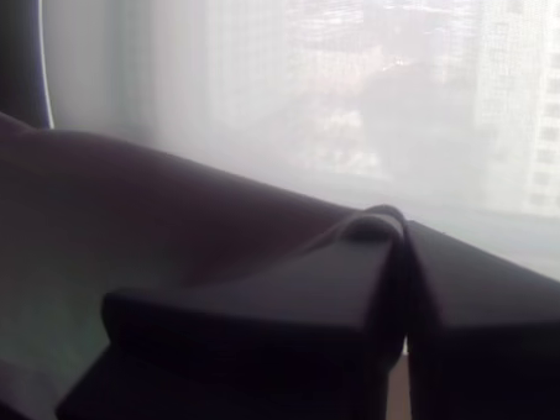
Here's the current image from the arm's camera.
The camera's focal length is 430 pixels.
Q1. I need to know: is the point at column 276, row 21 nearer the camera than the point at column 115, row 90 is? Yes or no?
A1. Yes.

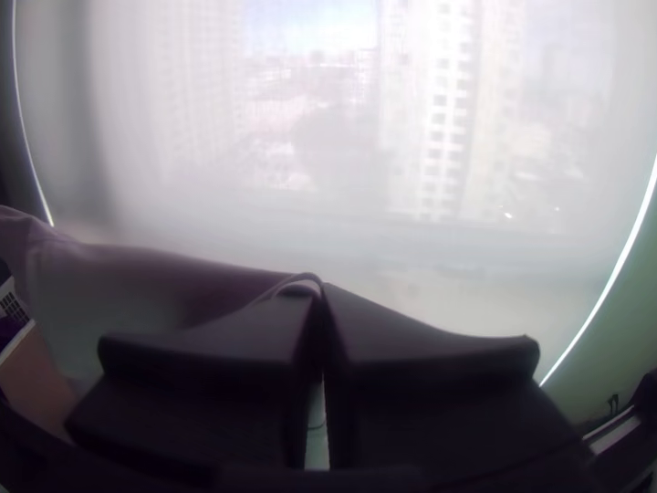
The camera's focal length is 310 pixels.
Q2. I need to know: is the point at column 172, row 371 nearer the camera than the point at column 395, row 190 is? Yes or no?
A2. Yes.

